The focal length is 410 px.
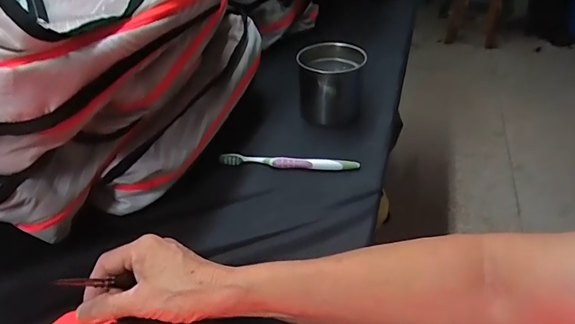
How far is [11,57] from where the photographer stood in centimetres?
29.5

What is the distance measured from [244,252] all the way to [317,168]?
0.164 m

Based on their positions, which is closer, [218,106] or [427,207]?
[218,106]

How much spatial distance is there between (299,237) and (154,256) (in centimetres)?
16.8

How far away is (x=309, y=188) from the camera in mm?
519

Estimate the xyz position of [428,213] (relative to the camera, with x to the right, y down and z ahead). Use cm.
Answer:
(55.3, 20.1, 159.1)

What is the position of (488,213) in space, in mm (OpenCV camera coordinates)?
(754, 194, 1521)

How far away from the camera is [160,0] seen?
37.6 centimetres

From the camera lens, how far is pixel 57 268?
42.5 centimetres

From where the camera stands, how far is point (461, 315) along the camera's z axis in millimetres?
311

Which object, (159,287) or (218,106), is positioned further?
(218,106)

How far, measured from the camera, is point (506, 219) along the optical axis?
1.527 m

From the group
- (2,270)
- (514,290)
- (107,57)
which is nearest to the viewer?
(514,290)

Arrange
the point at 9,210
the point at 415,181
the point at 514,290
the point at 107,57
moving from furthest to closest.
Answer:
the point at 415,181 → the point at 9,210 → the point at 107,57 → the point at 514,290

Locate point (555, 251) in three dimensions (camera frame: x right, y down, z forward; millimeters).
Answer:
(193, 64, 292)

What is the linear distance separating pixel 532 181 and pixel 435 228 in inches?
17.05

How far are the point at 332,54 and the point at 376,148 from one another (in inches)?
6.95

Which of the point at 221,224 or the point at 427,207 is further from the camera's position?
the point at 427,207

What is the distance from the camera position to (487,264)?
0.307 metres

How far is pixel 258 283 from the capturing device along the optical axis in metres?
0.327

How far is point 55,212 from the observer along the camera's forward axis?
39.5cm

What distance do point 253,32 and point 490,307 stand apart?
460 mm

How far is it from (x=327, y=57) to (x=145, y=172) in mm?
352
